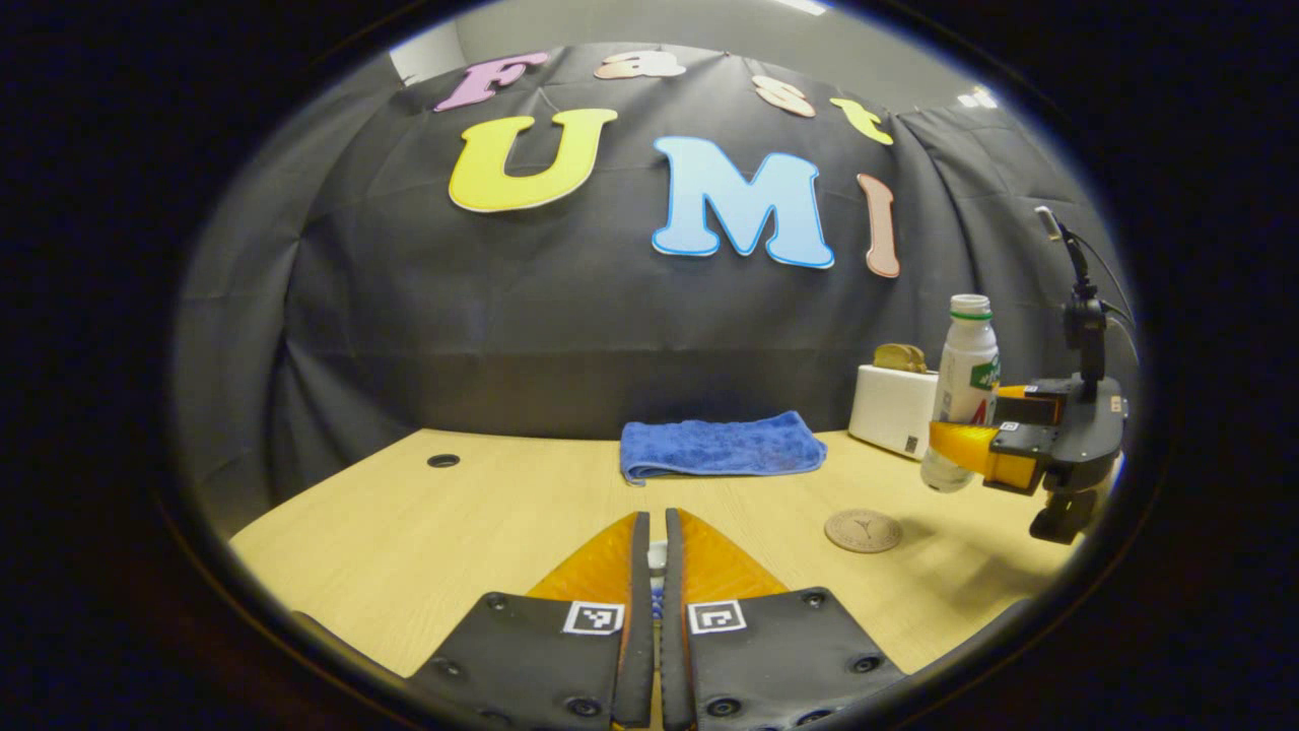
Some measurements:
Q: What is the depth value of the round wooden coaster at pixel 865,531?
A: Around 250 millimeters.
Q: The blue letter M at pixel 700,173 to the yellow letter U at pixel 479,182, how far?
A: Around 466 millimeters.
